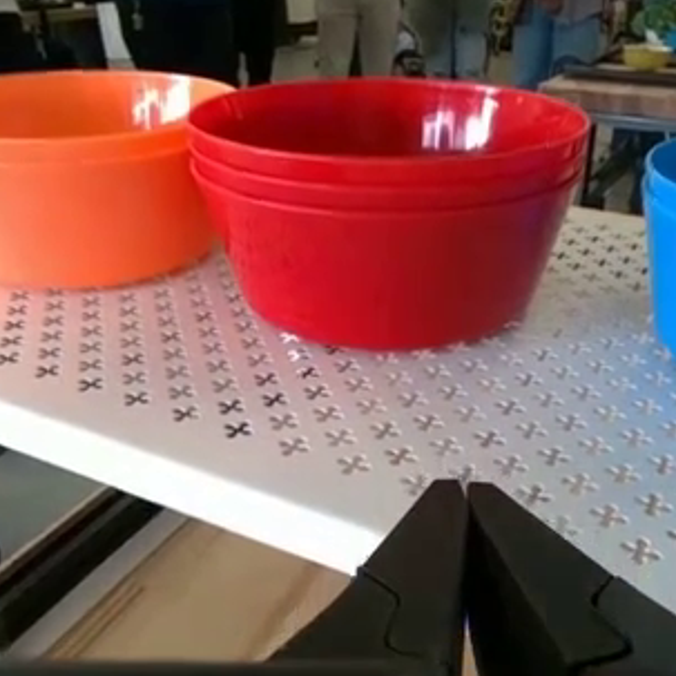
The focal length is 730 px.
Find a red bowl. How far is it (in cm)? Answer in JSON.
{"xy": [371, 279], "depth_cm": 19.6}
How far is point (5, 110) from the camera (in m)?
0.286
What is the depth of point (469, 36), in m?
3.227
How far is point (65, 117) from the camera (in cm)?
30.3
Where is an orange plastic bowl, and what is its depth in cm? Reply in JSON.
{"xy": [88, 221], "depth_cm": 22.9}
